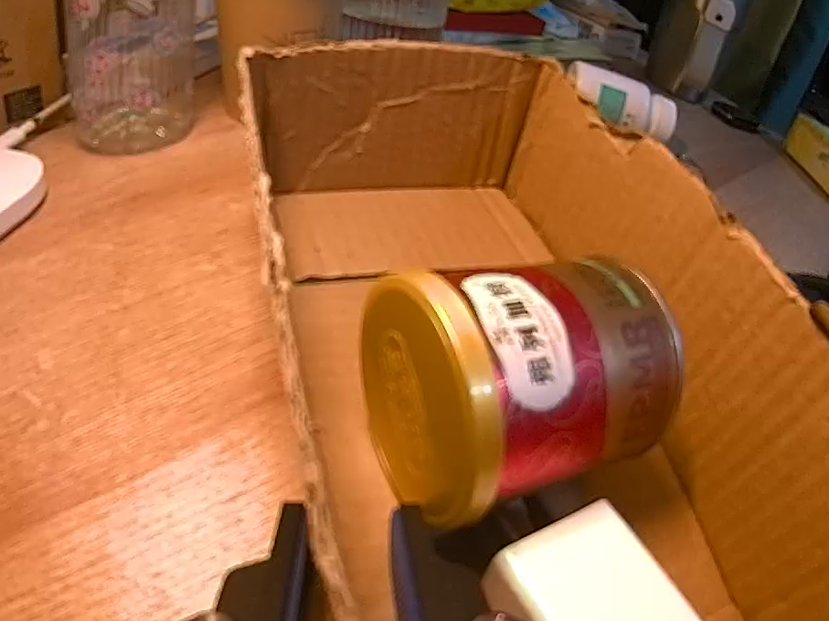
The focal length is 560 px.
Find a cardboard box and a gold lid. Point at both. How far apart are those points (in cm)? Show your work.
Cardboard box: at (777, 500), depth ≈ 11.3 cm
Gold lid: at (431, 397), depth ≈ 10.7 cm
Offset across the image ≈ 10.1 cm
Depth offset = 11.3 - 10.7 = 0.6 cm
Total distance = sqrt(offset across the image^2 + depth offset^2) = sqrt(10.1^2 + 0.6^2) = 10.1 cm
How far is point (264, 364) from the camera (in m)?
0.17
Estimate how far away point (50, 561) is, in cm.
11.8
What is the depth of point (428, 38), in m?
0.27
